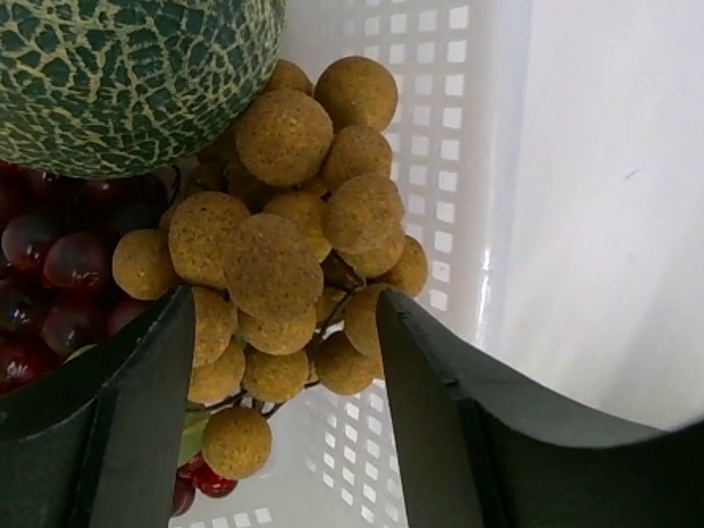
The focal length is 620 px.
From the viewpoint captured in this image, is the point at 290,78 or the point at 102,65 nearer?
the point at 102,65

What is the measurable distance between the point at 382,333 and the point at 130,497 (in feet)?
0.253

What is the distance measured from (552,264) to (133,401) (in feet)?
0.985

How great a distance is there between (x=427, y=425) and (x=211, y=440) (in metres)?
0.125

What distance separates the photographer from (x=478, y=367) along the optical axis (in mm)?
100

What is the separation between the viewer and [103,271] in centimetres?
18.4

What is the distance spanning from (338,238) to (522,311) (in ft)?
0.695

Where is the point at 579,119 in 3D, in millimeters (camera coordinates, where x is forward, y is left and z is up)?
(335, -120, 77)

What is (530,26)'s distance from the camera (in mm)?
307

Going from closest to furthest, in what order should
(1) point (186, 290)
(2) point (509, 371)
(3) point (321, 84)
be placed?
(2) point (509, 371), (1) point (186, 290), (3) point (321, 84)

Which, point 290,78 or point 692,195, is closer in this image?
point 290,78

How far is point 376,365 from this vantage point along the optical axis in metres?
0.227

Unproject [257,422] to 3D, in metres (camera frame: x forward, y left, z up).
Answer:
(0.215, 0.033, -0.055)

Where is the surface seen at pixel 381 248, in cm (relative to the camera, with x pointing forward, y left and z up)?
(17.9, -0.8, 0.5)

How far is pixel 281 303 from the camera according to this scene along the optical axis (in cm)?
15.2

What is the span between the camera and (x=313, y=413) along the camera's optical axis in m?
0.288

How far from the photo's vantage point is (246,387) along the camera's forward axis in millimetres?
213

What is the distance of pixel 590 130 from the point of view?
0.340 m

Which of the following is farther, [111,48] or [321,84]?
[321,84]

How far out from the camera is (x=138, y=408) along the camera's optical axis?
93 mm

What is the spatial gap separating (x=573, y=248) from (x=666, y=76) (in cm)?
10.8

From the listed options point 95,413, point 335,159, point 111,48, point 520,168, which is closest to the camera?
point 95,413

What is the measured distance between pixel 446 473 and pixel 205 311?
9.6cm
